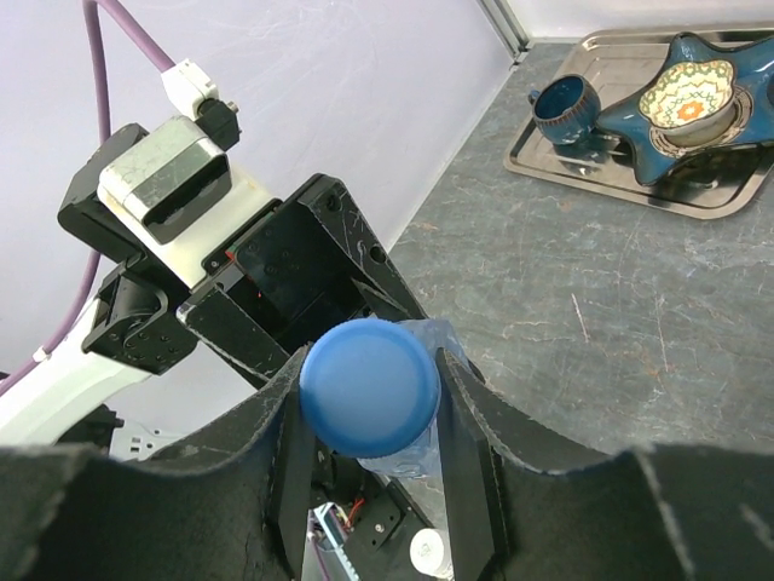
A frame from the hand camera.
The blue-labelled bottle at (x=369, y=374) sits 0.035 m from the gripper's fingertips.
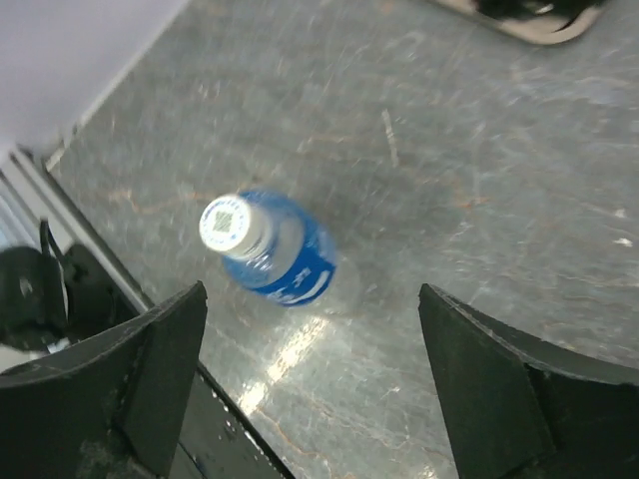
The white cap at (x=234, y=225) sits 0.069 m from the gripper's fingertips.
